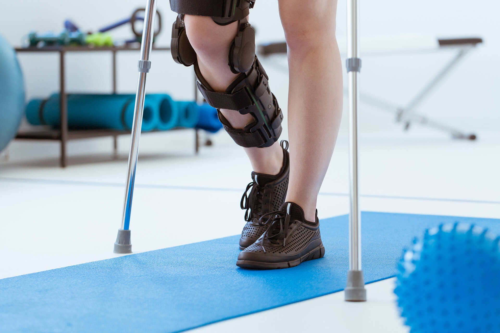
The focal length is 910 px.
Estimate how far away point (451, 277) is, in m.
1.243
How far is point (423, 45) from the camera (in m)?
4.371
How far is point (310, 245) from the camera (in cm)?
174.9
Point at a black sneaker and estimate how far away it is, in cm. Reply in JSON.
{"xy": [263, 198], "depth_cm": 188.4}
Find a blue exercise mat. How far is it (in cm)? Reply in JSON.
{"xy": [94, 111], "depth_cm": 359.2}
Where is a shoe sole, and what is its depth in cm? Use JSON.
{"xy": [284, 264], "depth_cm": 170.1}
